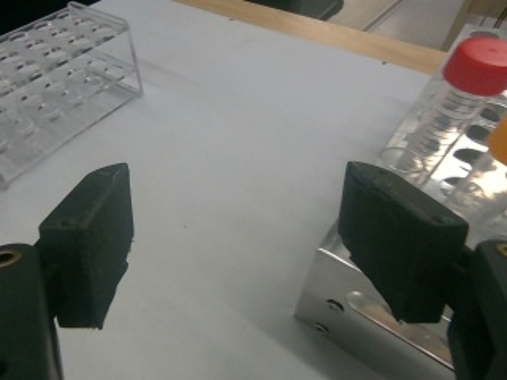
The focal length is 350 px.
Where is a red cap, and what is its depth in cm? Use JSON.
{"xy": [485, 60], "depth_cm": 11.2}
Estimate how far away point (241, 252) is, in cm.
22.1
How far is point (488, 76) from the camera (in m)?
0.112
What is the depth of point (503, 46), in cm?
11.6
